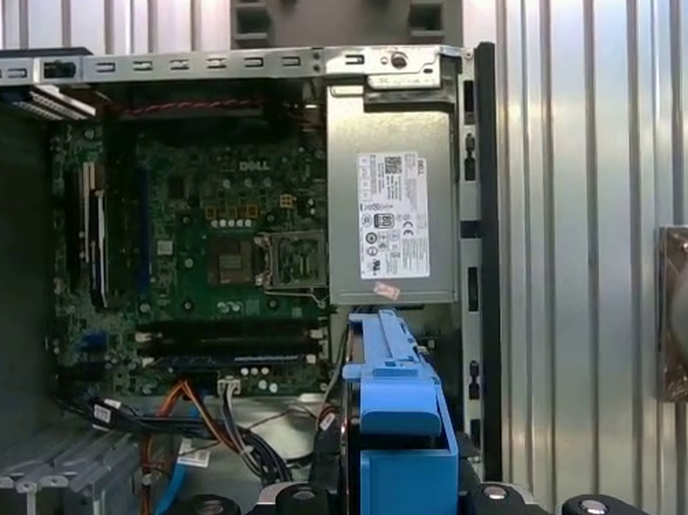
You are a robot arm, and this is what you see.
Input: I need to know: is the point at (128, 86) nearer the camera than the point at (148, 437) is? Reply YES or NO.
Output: YES
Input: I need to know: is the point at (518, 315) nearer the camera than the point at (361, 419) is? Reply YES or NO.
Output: NO
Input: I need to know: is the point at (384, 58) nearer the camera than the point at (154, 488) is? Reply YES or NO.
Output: YES
